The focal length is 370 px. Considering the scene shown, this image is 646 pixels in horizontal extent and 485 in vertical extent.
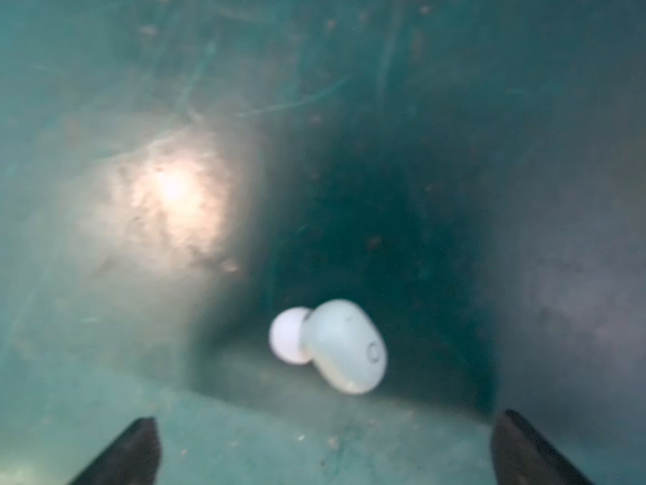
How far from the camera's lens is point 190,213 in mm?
89

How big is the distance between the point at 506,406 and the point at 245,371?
7.1 centimetres

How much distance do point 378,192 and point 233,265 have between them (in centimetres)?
4.0

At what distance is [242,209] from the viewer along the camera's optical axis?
0.087m

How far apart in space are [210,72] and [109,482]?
0.274 ft

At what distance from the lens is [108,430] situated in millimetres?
120

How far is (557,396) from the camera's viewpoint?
100 millimetres

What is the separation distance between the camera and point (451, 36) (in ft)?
0.232

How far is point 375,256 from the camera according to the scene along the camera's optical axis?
0.292 ft

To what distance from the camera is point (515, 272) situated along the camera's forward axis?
0.088 metres

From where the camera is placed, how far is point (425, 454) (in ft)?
0.366

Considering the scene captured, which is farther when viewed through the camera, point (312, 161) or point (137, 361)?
point (137, 361)

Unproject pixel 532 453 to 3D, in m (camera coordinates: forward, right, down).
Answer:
(0.084, 0.045, 0.042)

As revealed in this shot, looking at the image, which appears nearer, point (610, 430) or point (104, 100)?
point (104, 100)

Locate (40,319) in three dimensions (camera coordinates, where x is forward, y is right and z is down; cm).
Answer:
(10.5, -8.1, 2.0)

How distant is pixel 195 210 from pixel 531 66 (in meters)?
0.077

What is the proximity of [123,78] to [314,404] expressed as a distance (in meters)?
0.091

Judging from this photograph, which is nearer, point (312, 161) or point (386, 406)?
point (312, 161)

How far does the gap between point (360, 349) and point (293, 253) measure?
0.028 meters

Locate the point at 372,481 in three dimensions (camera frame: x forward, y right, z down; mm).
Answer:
(118, 15, 68)

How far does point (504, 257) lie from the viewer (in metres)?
0.087
